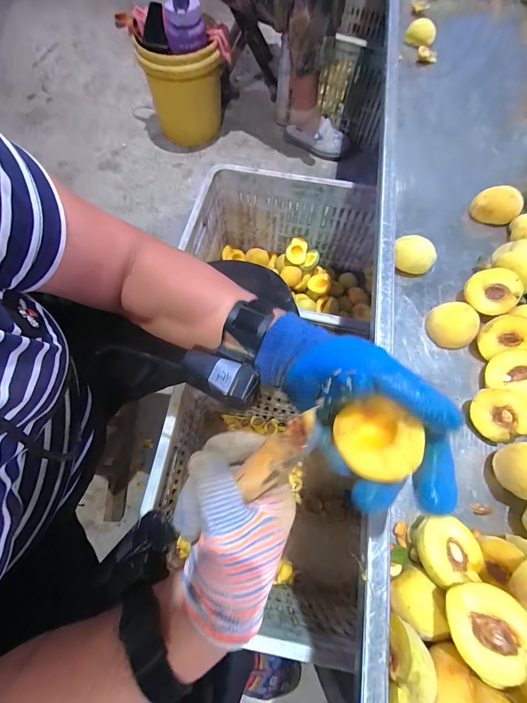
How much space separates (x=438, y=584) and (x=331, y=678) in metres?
0.24

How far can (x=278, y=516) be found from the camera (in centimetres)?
19.9

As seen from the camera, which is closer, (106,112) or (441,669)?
(441,669)

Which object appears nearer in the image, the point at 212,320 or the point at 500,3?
the point at 212,320

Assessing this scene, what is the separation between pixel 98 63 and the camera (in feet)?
4.70

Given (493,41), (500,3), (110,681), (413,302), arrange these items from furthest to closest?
(500,3) > (493,41) > (413,302) > (110,681)

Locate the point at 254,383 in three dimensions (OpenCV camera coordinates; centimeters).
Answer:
(-0.8, 2.7, 24.7)

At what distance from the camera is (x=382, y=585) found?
0.26m

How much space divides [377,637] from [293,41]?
1.33 meters

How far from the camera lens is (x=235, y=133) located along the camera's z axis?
1.18 m

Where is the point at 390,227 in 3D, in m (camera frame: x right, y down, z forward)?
(0.164, -0.161, 0.429)

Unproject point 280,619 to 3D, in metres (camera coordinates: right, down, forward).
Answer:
(0.023, 0.382, 0.425)

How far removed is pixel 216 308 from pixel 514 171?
0.60 meters

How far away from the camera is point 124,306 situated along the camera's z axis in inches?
11.56

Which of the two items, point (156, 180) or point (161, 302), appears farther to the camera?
point (156, 180)

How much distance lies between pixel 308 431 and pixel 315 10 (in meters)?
1.12

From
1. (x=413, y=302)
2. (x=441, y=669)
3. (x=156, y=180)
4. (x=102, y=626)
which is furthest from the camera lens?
(x=156, y=180)

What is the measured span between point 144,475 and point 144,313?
1.823 ft

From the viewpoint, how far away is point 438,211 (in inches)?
20.22

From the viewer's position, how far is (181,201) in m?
1.08

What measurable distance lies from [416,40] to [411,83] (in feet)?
0.43

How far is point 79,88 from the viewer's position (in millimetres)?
1332

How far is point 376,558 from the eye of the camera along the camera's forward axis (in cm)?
26.8
